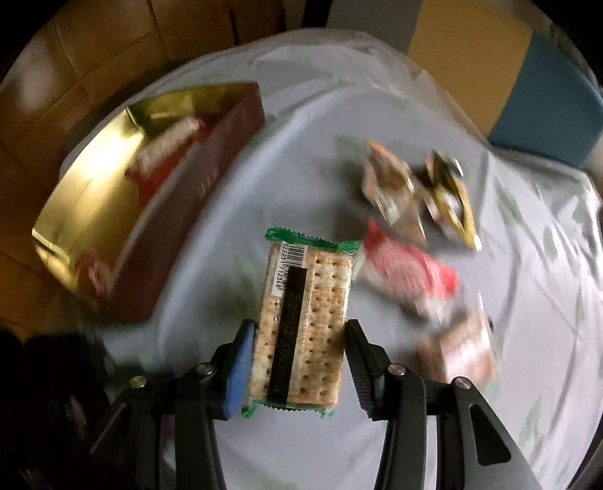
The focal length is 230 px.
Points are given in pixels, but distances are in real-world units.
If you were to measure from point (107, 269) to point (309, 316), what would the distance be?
0.215 m

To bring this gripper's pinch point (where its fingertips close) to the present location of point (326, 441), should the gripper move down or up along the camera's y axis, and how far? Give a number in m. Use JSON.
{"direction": "down", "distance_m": 0.089}

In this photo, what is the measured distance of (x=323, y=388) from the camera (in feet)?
0.329

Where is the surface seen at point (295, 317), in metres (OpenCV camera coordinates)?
(-0.002, 0.027, 0.115)

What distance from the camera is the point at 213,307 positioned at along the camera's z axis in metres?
0.164

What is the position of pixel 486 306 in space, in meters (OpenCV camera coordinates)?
(0.173, 0.039, 0.159)

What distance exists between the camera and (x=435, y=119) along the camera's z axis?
25.4 centimetres

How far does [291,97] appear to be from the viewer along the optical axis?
27.0 centimetres

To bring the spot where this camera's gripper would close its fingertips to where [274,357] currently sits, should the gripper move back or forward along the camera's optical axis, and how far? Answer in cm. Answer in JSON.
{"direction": "back", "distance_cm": 2.4}

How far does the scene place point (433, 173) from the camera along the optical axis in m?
0.184

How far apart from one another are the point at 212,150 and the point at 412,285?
0.636ft

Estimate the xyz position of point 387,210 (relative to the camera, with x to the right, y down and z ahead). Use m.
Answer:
(0.068, -0.040, 0.165)

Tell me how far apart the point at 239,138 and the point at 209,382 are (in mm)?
219

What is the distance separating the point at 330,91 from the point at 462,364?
0.359 meters

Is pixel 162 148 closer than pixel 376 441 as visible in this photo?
No

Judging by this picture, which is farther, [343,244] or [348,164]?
[348,164]

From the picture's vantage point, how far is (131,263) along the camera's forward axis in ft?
0.409

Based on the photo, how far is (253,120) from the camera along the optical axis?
21.7 centimetres

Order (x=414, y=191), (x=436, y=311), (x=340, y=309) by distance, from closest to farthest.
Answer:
(x=340, y=309), (x=436, y=311), (x=414, y=191)

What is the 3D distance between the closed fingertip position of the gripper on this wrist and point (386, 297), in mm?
76

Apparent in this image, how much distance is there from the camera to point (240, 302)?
165 mm

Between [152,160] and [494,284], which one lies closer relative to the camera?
[494,284]

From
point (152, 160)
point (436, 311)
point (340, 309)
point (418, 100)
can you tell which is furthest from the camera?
point (418, 100)

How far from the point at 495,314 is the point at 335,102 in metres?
0.317

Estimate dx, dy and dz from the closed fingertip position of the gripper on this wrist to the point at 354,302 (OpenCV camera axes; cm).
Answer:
(3.9, -0.8, 3.6)

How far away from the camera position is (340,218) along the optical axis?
19.1cm

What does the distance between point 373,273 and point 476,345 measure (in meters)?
0.103
